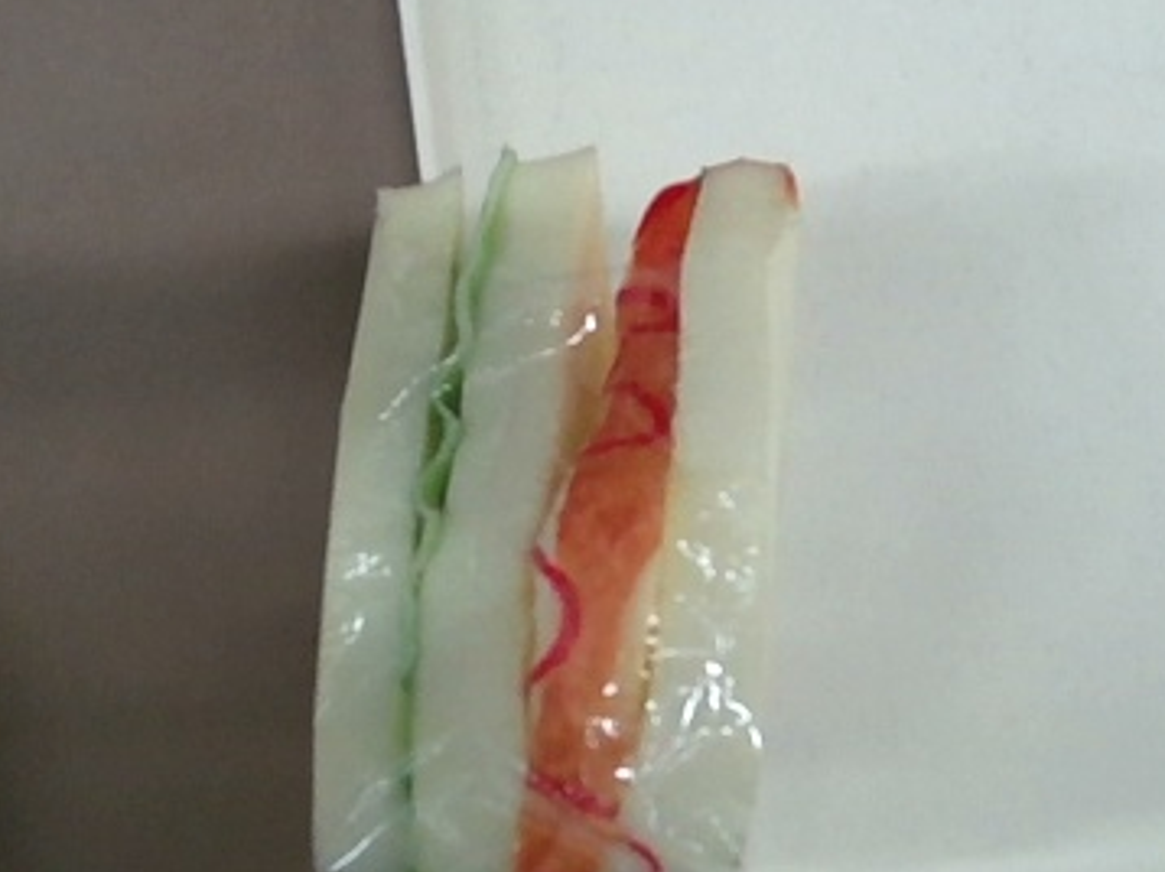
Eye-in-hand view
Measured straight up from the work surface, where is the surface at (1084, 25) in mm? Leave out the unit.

0

